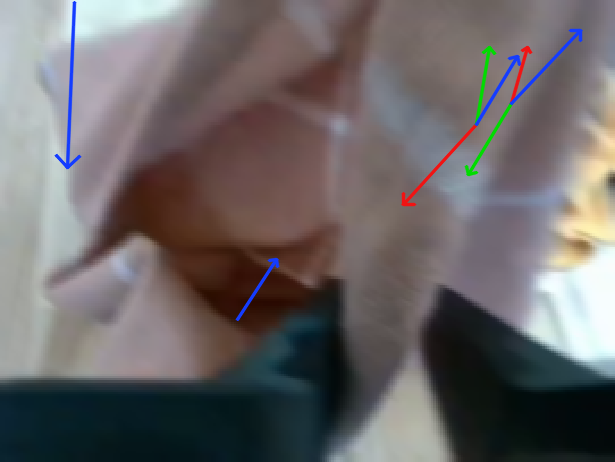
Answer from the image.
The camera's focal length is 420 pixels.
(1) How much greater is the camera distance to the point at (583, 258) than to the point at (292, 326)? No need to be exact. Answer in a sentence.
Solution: My estimate is 14 in.
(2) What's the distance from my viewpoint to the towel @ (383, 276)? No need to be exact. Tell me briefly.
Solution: Roughly 3 in.
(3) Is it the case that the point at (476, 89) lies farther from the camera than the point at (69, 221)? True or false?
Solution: false
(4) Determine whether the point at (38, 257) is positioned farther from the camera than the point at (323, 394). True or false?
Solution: true
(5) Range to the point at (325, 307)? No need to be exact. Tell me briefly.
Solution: 3 in, roughly.
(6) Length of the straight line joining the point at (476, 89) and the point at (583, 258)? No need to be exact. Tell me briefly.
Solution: About 17 in apart.
